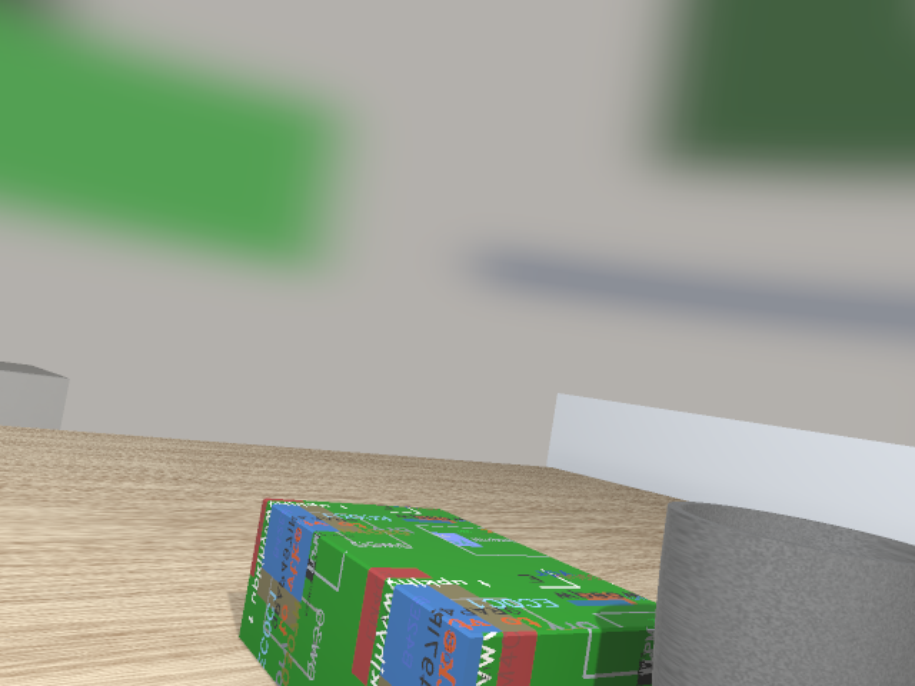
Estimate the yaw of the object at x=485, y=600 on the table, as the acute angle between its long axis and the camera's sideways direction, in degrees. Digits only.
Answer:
58
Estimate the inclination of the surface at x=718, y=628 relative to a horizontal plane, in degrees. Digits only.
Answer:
87
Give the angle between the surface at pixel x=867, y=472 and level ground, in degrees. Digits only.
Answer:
90
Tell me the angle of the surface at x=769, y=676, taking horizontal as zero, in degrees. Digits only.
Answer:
86
